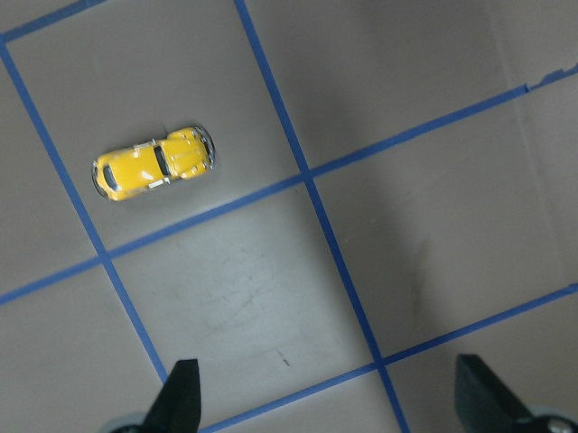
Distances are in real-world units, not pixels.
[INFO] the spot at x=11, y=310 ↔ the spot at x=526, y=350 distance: 603 mm
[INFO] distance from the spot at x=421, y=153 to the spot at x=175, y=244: 288 mm
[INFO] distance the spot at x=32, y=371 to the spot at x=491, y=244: 551 mm
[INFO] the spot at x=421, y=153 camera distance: 456 mm
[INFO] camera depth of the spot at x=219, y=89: 436 mm
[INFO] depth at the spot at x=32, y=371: 483 mm
